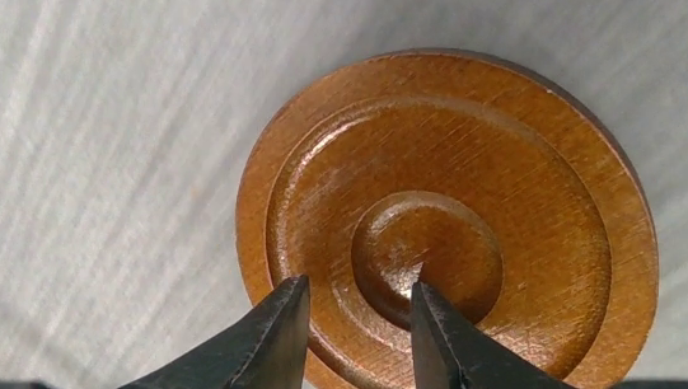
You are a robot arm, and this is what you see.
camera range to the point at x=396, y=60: 4.8 in
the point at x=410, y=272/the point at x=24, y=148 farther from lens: the point at x=24, y=148
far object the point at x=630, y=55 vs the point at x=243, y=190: the point at x=243, y=190
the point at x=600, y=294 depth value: 4.8 in
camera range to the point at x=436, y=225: 5.2 in
